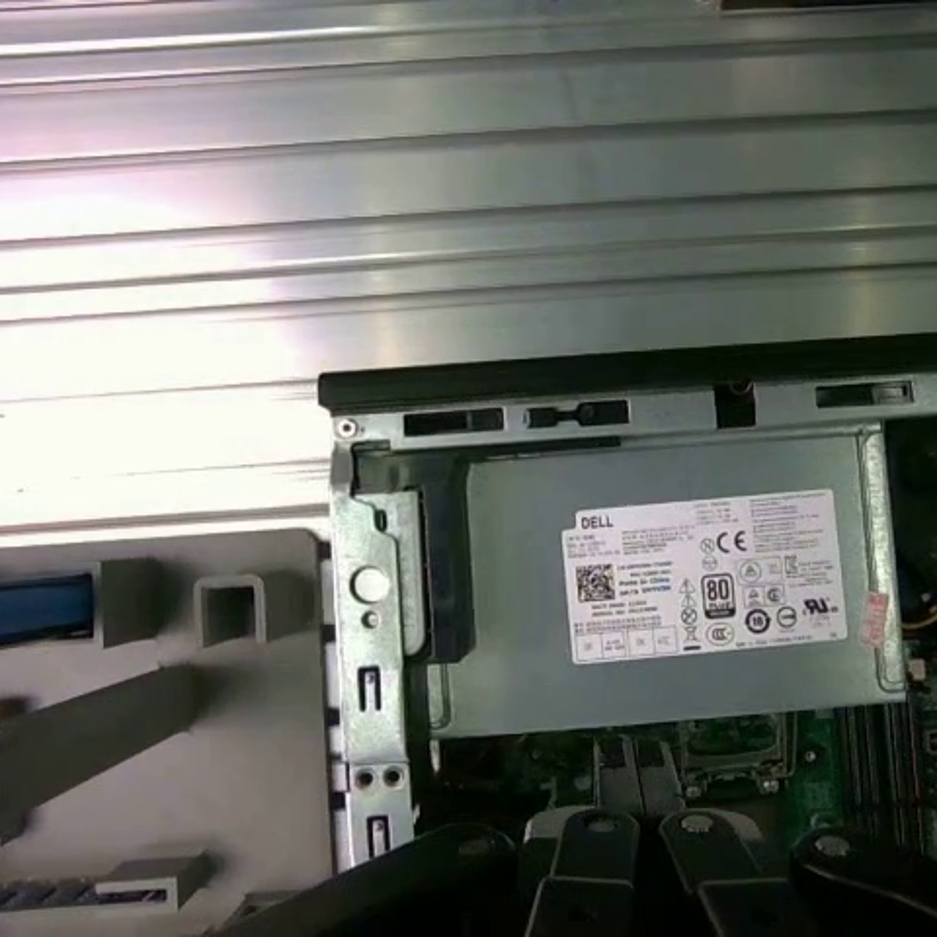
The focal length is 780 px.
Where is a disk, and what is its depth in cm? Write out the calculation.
Position in the image: (20, 604)
Endpoints: (24, 581), (29, 641)
Span in the image = sqrt((29 - 24)**2 + (641 - 581)**2) = 60 px
Physical span ~ 2.4 cm
Distance from the camera = focal length * physical span / span in the image = 780 * 2.4 / 60 = 31.2 cm
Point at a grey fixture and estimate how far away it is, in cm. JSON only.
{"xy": [153, 715], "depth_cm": 32.8}
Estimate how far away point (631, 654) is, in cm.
21.4
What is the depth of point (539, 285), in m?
0.381
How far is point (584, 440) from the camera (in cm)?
21.0
